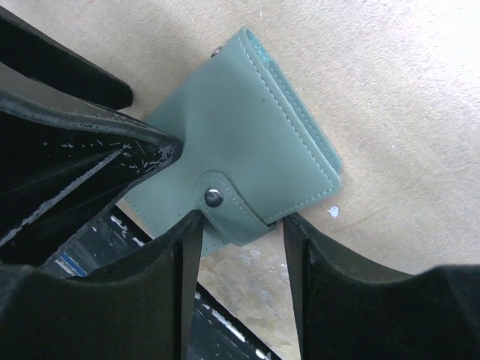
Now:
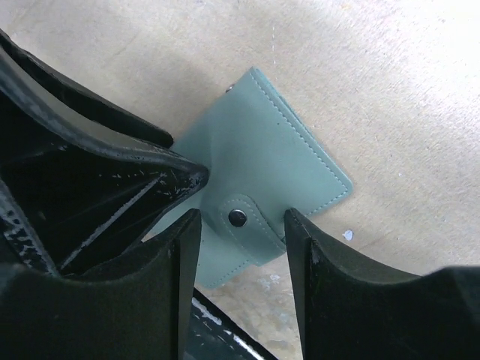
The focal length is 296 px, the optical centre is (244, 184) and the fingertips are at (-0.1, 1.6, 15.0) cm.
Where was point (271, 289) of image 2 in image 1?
[252, 265]
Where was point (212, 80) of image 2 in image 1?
[192, 34]
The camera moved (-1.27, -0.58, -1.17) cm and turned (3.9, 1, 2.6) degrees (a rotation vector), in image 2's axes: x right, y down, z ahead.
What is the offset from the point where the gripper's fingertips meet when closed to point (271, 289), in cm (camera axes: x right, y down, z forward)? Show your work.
Match in image 1: (252, 265)
Lens distortion: small
With the camera's turn undone = (252, 265) rotated by (-3.9, -1, -2.6) degrees = (251, 287)
Parallax in x = 251 - 271 = -20 px
Pixels from centre = 251 - 244 = 7 px
Depth = (focal length * move right - pixels from centre * move ahead) / parallax = (296 * (-1.27) - 7 * (-1.17)) / (-20) = (-375.92 - (-8.19)) / (-20) = -367.73 / (-20) = 18.4 cm
Right of the camera = (x - centre x) * depth / focal length = (271 - 244) * 18.4 / 296 = 1.7 cm
Down from the camera = (y - centre y) * depth / focal length = (289 - 184) * 18.4 / 296 = 6.5 cm
Offset = (right, down, depth) - fingertips = (1.7, 6.5, 18.4) - (-0.1, 1.6, 15.0) = (1.8, 4.9, 3.4) cm
If I closed now, would that point be between the fingertips? no
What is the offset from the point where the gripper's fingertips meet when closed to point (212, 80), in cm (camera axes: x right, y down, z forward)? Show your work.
Match in image 1: (192, 34)
Lens distortion: small
With the camera's turn undone = (192, 34) rotated by (-3.9, -1, -2.6) degrees = (182, 61)
Parallax in x = 182 - 212 = -30 px
Pixels from centre = 182 - 244 = -62 px
Depth = (focal length * move right - pixels from centre * move ahead) / parallax = (296 * (-1.27) - (-62) * (-1.17)) / (-30) = (-375.92 - 72.54) / (-30) = -448.46 / (-30) = 14.9 cm
Right of the camera = (x - centre x) * depth / focal length = (212 - 244) * 14.9 / 296 = -1.6 cm
Down from the camera = (y - centre y) * depth / focal length = (80 - 184) * 14.9 / 296 = -5.2 cm
Offset = (right, down, depth) - fingertips = (-1.6, -5.2, 14.9) - (-0.1, 1.6, 15.0) = (-1.5, -6.8, -0.1) cm
If I closed now, would that point be between the fingertips? no
